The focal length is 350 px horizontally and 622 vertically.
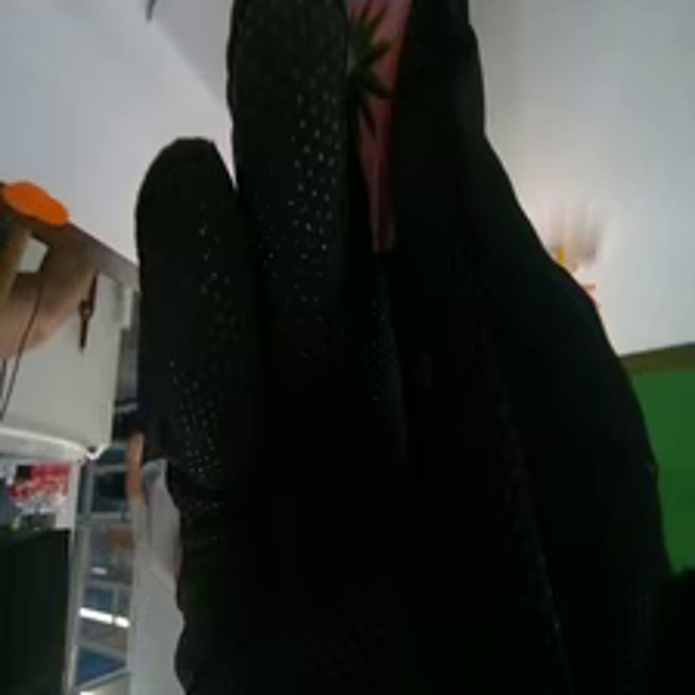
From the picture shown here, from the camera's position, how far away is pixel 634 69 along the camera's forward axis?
10.7 centimetres

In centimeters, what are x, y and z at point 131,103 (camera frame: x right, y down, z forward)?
(-7.2, -4.5, 11.5)

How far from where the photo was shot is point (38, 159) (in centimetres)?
13.1

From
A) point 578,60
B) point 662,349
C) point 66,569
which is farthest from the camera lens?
point 66,569

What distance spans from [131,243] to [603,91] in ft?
0.641

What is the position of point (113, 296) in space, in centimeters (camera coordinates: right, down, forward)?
(-125.2, -14.5, 183.1)

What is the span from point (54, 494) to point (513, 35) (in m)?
2.328

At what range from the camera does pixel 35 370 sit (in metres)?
1.636

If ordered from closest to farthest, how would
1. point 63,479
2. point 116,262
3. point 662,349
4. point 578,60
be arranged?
point 578,60 → point 116,262 → point 662,349 → point 63,479

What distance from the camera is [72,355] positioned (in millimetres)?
1733

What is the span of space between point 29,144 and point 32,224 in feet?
0.119

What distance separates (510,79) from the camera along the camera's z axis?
0.109 meters

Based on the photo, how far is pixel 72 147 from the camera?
12.7cm

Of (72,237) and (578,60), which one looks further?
(72,237)

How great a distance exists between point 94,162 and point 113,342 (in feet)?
6.844

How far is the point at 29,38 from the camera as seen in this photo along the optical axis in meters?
0.100

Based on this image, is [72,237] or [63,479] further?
[63,479]

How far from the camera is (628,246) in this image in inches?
6.84

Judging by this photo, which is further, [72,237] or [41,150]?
[72,237]

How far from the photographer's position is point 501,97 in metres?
0.115

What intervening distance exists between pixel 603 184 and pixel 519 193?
0.110 feet

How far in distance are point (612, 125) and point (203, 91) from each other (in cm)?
14.0

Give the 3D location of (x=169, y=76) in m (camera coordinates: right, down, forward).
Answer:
(-0.057, -0.047, 0.108)
